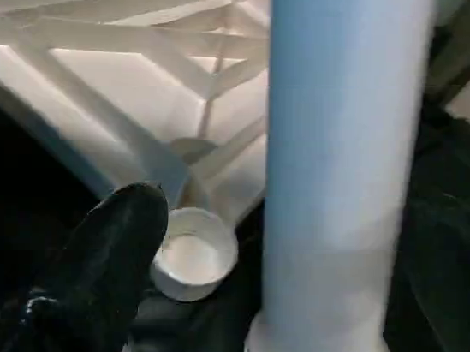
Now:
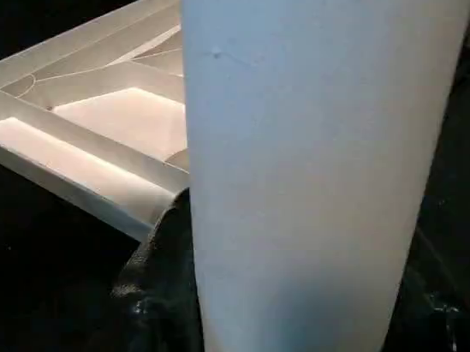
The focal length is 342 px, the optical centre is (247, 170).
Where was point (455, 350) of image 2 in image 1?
out of view
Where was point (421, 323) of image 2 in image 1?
out of view
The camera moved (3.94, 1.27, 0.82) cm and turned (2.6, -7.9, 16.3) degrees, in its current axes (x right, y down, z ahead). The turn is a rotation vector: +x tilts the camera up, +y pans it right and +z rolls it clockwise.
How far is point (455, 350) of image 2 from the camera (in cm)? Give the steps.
Match in image 1: out of view, so can't triangulate
Depth ≈ 5.8 cm
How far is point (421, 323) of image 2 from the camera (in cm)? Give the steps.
Match in image 1: out of view, so can't triangulate
Depth ≈ 6.4 cm
